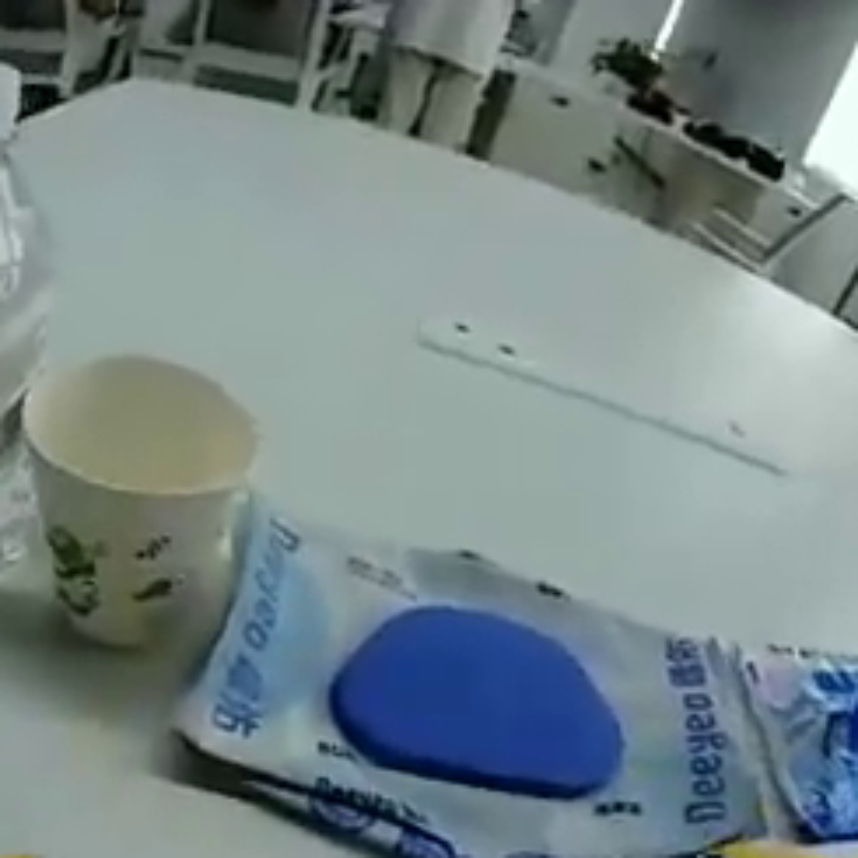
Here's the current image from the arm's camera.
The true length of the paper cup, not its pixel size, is 3.5 inches.
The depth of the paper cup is 9.4 inches.
